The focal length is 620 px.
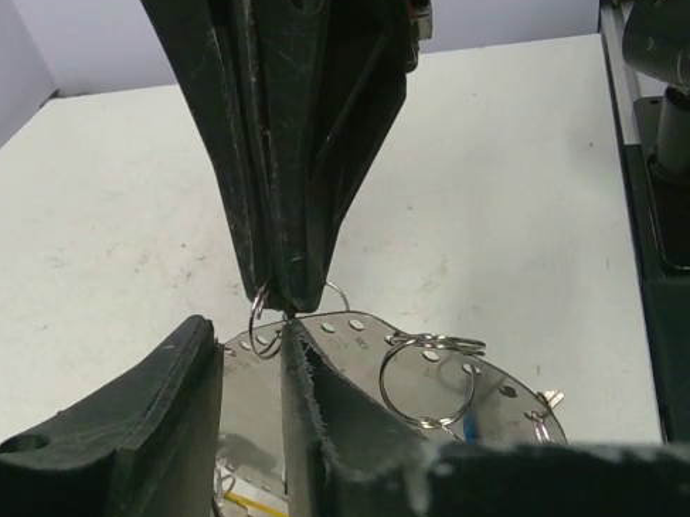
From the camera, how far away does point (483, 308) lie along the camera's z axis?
15.90 inches

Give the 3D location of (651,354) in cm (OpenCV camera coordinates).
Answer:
(16.8, 5.4, 36.2)

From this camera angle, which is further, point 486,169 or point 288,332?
point 486,169

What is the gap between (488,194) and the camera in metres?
0.486

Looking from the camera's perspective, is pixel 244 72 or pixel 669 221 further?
pixel 669 221

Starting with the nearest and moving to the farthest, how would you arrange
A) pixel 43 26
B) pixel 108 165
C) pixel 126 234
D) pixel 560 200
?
1. pixel 560 200
2. pixel 126 234
3. pixel 108 165
4. pixel 43 26

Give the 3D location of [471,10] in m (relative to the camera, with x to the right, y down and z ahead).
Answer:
(0.137, -0.274, 0.699)

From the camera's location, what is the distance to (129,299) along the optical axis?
47.7cm

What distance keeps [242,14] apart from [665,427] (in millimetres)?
301

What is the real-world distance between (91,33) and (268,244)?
2.604ft

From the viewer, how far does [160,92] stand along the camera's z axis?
765 millimetres

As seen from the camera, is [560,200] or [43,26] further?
[43,26]

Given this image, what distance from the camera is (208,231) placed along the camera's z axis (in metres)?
0.523

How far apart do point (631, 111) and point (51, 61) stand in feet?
2.498

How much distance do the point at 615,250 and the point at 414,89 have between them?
0.286 meters

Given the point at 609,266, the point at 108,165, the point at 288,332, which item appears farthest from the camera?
the point at 108,165

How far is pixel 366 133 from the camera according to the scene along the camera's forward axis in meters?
0.179

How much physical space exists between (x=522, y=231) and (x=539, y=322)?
3.30 inches

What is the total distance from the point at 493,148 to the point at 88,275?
1.188 ft

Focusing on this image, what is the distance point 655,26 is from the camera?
1.238ft

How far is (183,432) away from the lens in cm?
9.7

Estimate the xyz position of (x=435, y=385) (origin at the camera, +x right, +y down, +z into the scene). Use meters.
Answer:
(0.022, 0.032, 0.157)

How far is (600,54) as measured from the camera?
608 mm
